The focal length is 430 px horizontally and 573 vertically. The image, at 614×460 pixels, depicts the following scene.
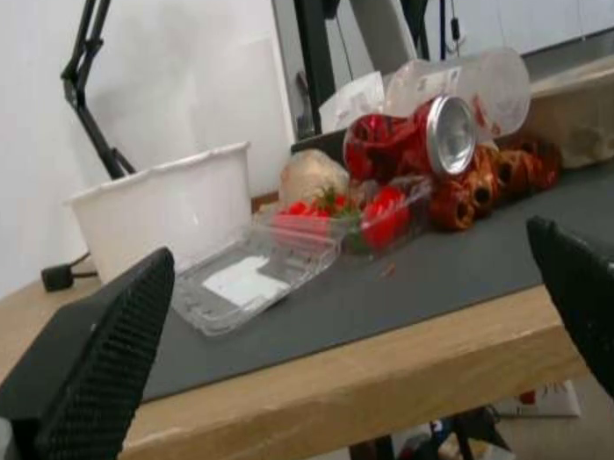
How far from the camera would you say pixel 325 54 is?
954 millimetres

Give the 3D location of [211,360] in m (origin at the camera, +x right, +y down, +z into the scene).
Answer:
(-0.056, 0.058, 0.257)

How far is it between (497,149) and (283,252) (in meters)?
0.207

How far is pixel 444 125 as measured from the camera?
0.351 m

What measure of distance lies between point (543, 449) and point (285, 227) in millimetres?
1244

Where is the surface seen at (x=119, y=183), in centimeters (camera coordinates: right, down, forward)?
(-19.3, -3.5, 44.5)

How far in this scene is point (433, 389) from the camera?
0.198m

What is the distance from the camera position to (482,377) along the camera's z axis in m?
0.197

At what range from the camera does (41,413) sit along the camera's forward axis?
0.072 metres

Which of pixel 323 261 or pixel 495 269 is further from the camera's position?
pixel 323 261

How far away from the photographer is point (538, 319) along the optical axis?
20.0 centimetres

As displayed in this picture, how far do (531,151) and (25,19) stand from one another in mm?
888

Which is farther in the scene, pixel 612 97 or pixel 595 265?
pixel 612 97

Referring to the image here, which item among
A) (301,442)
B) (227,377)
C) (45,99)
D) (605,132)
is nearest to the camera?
(301,442)

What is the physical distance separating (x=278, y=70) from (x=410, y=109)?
0.416 metres

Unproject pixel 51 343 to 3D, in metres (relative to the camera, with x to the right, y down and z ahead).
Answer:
(-0.050, 0.017, 0.086)

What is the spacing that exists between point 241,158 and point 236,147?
16 millimetres

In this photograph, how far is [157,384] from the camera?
0.808ft

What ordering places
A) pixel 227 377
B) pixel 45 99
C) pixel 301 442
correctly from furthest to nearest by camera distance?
pixel 45 99 → pixel 227 377 → pixel 301 442

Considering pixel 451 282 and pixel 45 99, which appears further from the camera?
pixel 45 99

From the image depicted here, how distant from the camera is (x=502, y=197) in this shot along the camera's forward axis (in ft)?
1.223

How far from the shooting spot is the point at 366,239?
1.077ft

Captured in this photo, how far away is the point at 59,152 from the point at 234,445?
0.806 metres
